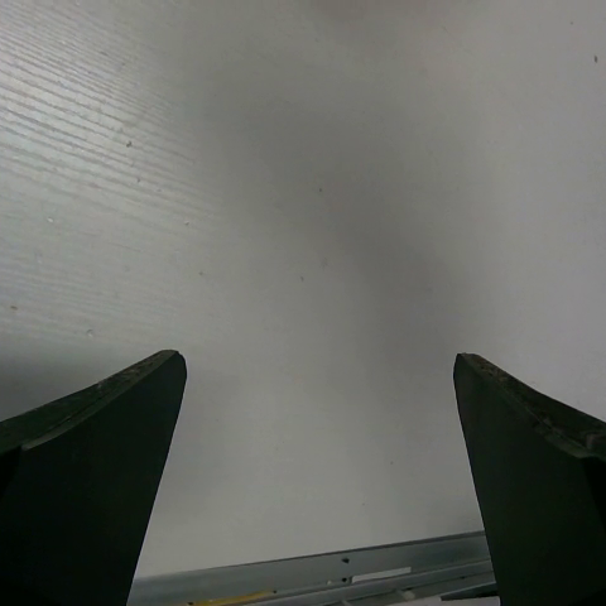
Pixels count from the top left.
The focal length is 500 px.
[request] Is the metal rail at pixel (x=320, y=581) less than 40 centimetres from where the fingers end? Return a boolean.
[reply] true
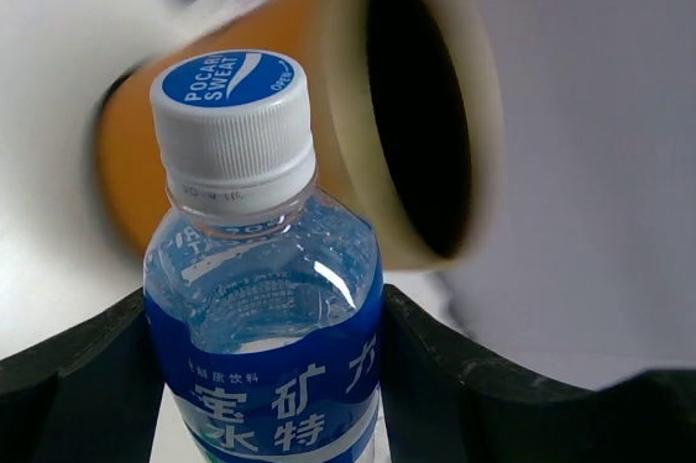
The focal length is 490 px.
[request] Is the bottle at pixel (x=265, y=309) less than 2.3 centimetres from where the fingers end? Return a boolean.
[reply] false
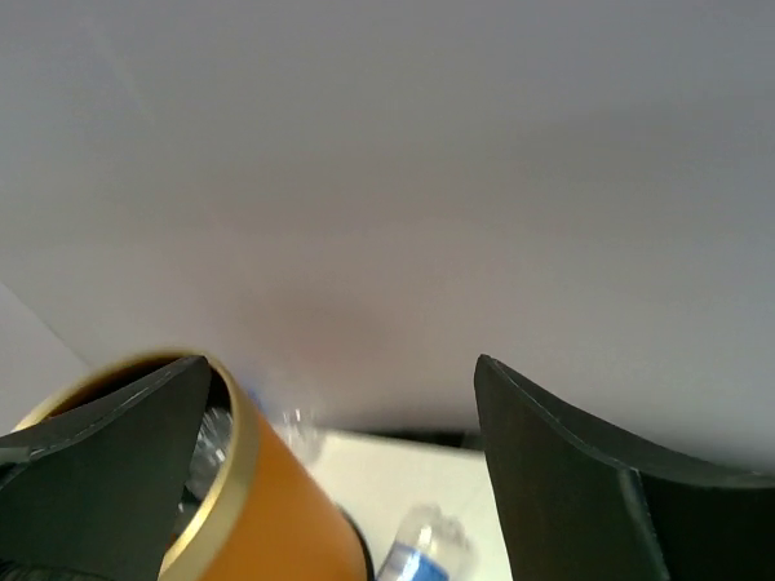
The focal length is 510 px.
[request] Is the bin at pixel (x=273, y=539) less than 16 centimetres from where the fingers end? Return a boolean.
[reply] false
